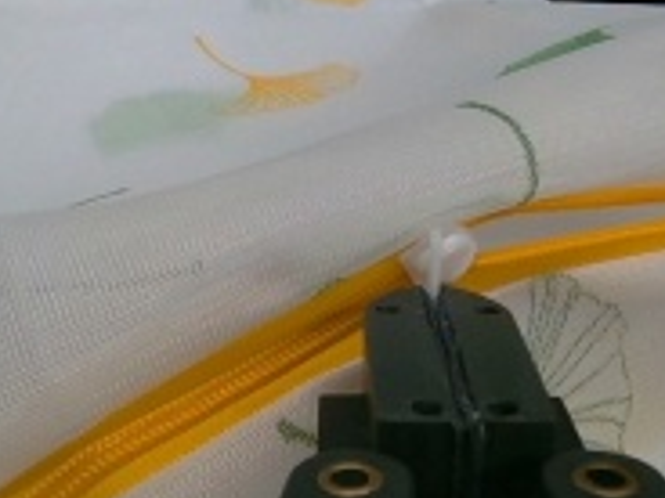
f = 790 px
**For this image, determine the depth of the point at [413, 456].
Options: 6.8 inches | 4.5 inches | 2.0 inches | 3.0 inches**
3.0 inches

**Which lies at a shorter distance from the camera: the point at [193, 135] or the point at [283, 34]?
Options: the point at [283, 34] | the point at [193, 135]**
the point at [193, 135]

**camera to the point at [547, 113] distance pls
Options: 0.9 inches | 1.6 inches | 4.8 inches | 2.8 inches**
4.8 inches

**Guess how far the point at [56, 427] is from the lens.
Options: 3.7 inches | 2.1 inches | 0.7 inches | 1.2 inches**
3.7 inches

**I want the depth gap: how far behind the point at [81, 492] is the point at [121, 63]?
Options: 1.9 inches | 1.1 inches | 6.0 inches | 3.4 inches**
6.0 inches

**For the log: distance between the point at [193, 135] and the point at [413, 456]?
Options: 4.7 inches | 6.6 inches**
6.6 inches

